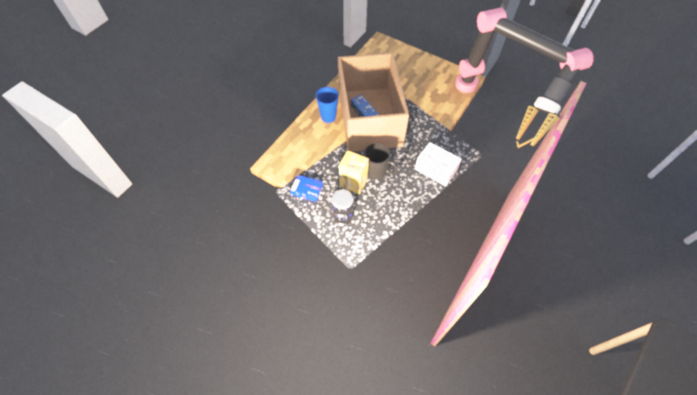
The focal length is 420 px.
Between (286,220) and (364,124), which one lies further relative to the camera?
(286,220)

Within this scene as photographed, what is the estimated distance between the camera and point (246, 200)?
215.6 centimetres

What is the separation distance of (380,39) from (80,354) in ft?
6.05

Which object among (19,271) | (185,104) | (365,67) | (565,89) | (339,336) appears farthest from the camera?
(185,104)

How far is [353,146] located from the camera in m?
1.49

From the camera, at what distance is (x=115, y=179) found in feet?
6.86

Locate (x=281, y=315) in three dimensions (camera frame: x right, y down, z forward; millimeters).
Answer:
(-295, 519, 1857)

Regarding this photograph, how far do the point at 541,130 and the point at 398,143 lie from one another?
1.539 feet

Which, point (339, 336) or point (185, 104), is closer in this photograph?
point (339, 336)

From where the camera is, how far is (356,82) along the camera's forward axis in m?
1.63

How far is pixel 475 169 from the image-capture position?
2254 mm

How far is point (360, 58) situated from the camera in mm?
1529

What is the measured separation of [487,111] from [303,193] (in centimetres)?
152.0

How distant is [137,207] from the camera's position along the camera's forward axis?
6.999 ft

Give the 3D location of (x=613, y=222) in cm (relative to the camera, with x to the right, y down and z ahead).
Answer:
(131.6, 12.4, 209.4)

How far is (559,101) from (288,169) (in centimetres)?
92.1

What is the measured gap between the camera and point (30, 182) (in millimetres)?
2211
